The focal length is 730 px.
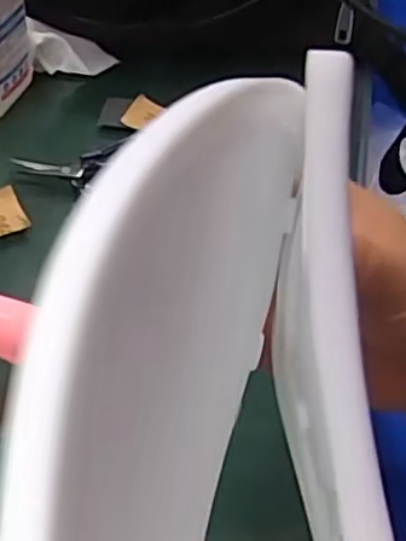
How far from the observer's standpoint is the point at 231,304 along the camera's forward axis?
153mm

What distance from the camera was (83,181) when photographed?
444mm

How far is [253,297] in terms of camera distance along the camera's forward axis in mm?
154

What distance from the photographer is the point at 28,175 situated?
1.449ft

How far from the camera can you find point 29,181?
1.447 ft

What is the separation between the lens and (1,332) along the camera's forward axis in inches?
12.52

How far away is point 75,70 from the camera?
518 mm

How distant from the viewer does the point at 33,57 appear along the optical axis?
0.491 m
